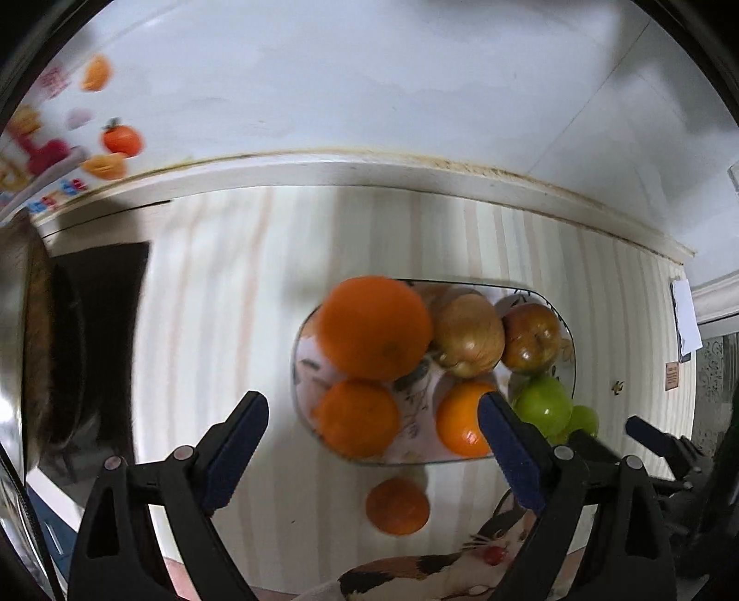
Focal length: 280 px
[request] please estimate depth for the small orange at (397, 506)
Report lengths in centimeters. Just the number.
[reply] 18.3
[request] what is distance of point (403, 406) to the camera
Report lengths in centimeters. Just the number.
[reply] 23.8
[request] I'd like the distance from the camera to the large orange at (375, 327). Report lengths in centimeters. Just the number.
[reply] 17.6
